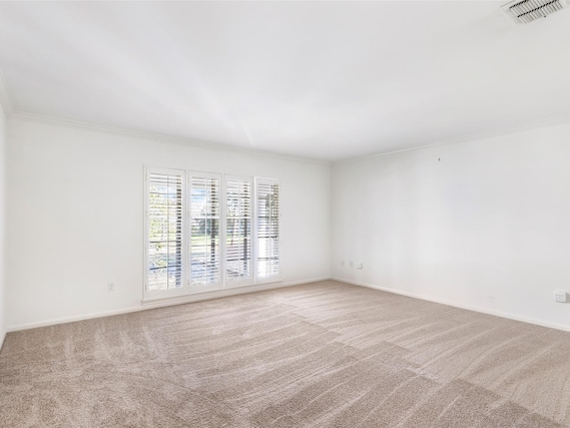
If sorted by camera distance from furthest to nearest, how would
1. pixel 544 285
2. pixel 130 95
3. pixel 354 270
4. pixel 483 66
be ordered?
1. pixel 354 270
2. pixel 544 285
3. pixel 130 95
4. pixel 483 66

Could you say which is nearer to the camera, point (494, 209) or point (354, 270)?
point (494, 209)

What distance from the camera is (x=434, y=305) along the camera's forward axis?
16.5ft

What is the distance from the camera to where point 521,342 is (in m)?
3.61

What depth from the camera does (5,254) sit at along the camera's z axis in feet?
11.5

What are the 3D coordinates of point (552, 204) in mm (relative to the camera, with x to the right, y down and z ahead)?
(3325, -112, 4119)

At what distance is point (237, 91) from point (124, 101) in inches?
49.9

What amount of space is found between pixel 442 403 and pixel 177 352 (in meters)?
2.35

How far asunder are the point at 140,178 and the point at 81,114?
1.11m

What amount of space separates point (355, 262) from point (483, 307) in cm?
233

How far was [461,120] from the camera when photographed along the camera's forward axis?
4.07 m

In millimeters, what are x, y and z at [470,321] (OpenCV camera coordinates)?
(2417, 1403, 4281)

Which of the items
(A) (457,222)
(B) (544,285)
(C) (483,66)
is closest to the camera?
(C) (483,66)

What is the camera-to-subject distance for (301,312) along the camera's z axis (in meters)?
4.55

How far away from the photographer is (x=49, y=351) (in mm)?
3100

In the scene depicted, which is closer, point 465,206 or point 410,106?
point 410,106

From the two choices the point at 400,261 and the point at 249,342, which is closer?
the point at 249,342

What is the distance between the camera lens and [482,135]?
4.65 meters

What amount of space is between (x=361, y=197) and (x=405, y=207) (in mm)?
958

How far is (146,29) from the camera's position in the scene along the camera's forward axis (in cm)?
206

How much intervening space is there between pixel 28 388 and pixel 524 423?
11.9 feet

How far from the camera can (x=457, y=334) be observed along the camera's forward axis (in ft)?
12.5

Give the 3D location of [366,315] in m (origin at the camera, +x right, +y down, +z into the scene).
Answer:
(1.11, 1.40, 4.46)
